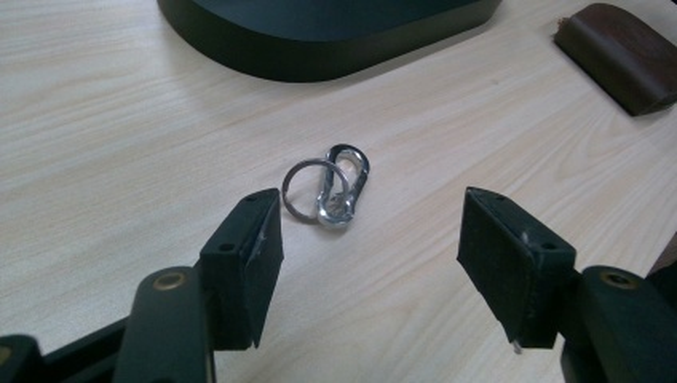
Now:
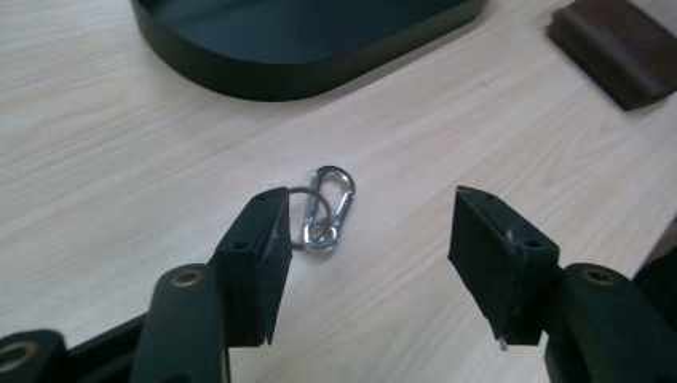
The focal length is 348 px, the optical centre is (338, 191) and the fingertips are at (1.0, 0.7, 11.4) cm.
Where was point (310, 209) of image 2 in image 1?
[325, 184]
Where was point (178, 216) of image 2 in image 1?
[189, 183]
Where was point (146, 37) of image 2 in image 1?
[164, 13]
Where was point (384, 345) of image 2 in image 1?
[398, 324]
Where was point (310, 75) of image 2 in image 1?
[327, 56]
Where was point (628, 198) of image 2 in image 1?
[639, 197]
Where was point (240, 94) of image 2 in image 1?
[255, 73]
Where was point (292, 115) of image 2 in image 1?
[307, 96]
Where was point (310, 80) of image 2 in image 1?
[324, 62]
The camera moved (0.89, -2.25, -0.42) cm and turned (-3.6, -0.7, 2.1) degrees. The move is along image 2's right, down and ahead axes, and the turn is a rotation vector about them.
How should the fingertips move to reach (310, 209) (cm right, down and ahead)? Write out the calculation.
Same point in image 1: (325, 184)
Lens distortion: small
Without the rotation = (325, 184) rotated by (3.6, 0.7, -2.1) degrees = (329, 162)
Disparity in y = 162 - 209 = -47 px
Pixels from centre = 162 - 191 = -29 px
Depth = (focal length * move down - pixels from centre * move ahead) / disparity = (348 * (-2.25) - (-29) * (-0.42)) / (-47) = (-783 - 12.18) / (-47) = -795.18 / (-47) = 16.9 cm
Right of the camera = (x - centre x) * depth / focal length = (310 - 338) * 16.9 / 348 = -1.4 cm
Down from the camera = (y - centre y) * depth / focal length = (209 - 191) * 16.9 / 348 = 0.9 cm
Offset = (right, down, depth) - fingertips = (-1.4, 0.9, 16.9) - (1.0, 0.7, 11.4) = (-2.4, 0.2, 5.5) cm
Would the fingertips close on that exact spot? no
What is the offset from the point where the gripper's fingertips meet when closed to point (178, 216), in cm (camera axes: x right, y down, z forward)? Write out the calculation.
Same point in image 1: (189, 183)
Lens distortion: small
Without the rotation = (189, 183) rotated by (3.6, 0.7, -2.1) degrees = (193, 167)
Disparity in y = 167 - 216 = -49 px
Pixels from centre = 167 - 191 = -24 px
Depth = (focal length * move down - pixels from centre * move ahead) / disparity = (348 * (-2.25) - (-24) * (-0.42)) / (-49) = (-783 - 10.08) / (-49) = -793.08 / (-49) = 16.2 cm
Right of the camera = (x - centre x) * depth / focal length = (178 - 338) * 16.2 / 348 = -7.4 cm
Down from the camera = (y - centre y) * depth / focal length = (216 - 191) * 16.2 / 348 = 1.2 cm
Offset = (right, down, depth) - fingertips = (-7.4, 1.2, 16.2) - (1.0, 0.7, 11.4) = (-8.4, 0.5, 4.8) cm
Would the fingertips close on that exact spot? no
